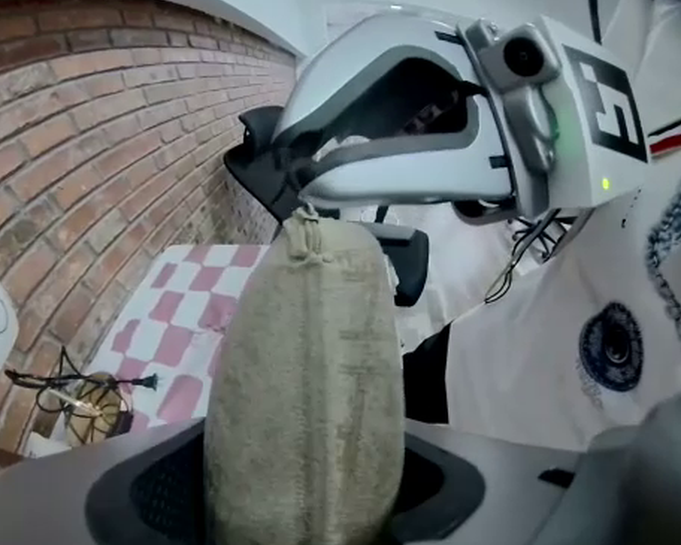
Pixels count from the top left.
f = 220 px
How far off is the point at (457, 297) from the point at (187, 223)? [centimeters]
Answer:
Around 153.0 cm.
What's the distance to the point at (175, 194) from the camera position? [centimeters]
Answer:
Around 56.2 cm.
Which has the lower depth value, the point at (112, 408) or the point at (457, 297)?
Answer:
The point at (112, 408).
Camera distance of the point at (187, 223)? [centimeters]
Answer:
Around 63.2 cm.
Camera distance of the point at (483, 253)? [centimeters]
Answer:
Around 179.7 cm.
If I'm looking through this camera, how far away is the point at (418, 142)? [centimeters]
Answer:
Around 8.6 cm.
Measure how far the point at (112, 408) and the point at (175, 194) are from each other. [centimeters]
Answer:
Around 60.3 cm.
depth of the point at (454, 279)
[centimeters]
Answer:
Around 157.3 cm.
